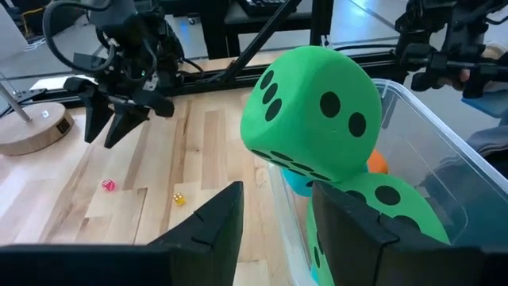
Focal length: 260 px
**Question:** To push the tiny yellow die seen at x=178, y=198 toward the foam dice seen at x=311, y=125, should I put my hand on the right or left side of the tiny yellow die seen at x=178, y=198, as seen from the camera?
**Answer:** Left.

**Question:** If the tiny yellow die seen at x=178, y=198 and the foam dice seen at x=311, y=125 traded places, would the tiny yellow die seen at x=178, y=198 then be on the left or right of the foam dice seen at x=311, y=125 in the photo?
**Answer:** Right.

**Question:** Someone ordered these by distance from the lens, farthest first: the foam dice seen at x=311, y=125, then the tiny yellow die seen at x=178, y=198. Is that wrong or correct?
**Answer:** Wrong.

**Question:** First claim: the foam dice seen at x=311, y=125 is nearer the camera than the tiny yellow die seen at x=178, y=198. Second claim: the tiny yellow die seen at x=178, y=198 is nearer the camera than the foam dice seen at x=311, y=125. Which is true, the first claim or the second claim?
**Answer:** The first claim.

